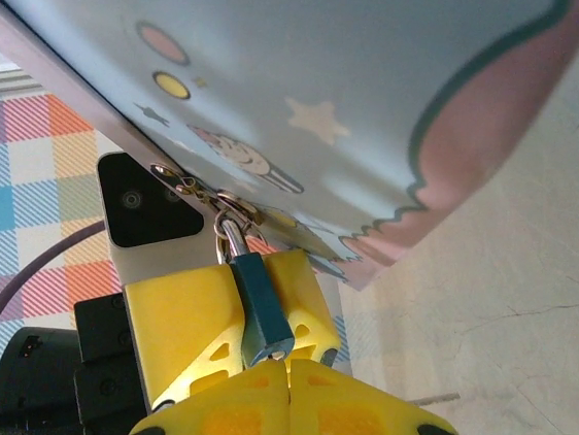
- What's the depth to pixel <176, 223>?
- About 177 mm.
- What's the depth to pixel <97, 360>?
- About 146 mm.
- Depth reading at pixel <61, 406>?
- About 197 mm.
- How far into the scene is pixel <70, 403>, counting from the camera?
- About 198 mm.
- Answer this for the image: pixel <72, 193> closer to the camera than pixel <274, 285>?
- No.
